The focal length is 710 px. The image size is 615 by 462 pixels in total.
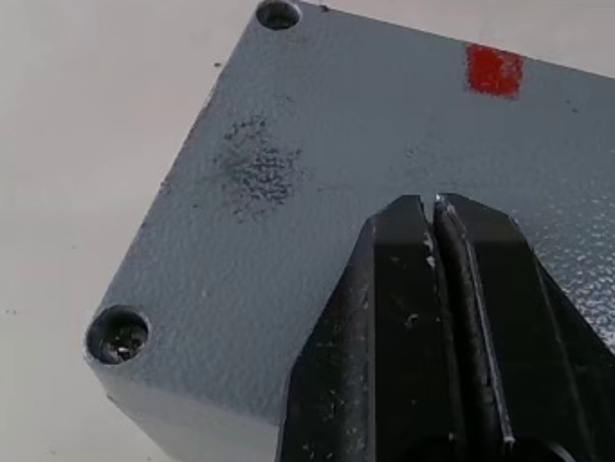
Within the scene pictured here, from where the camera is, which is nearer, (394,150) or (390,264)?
(390,264)

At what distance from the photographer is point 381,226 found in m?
0.090

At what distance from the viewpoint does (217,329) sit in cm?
10.0

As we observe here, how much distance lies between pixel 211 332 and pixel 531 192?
5.3 centimetres

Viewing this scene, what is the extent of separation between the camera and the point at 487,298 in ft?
0.234

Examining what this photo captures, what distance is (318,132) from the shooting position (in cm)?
11.6

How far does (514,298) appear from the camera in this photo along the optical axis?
0.071m

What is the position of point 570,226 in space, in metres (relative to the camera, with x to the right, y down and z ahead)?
(0.040, -0.001, 0.106)

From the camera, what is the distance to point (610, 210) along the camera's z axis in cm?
10.8

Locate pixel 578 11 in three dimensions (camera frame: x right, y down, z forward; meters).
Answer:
(0.082, -0.066, 0.205)

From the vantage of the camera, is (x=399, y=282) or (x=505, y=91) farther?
(x=505, y=91)

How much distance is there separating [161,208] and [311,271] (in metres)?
0.025

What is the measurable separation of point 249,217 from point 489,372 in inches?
2.09

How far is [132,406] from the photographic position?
4.37 inches

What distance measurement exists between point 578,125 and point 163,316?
2.86 inches

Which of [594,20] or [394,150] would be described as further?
[594,20]

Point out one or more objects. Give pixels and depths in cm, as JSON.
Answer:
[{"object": "lid", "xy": [361, 130], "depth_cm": 11.7}]

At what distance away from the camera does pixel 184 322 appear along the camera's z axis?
10.1cm
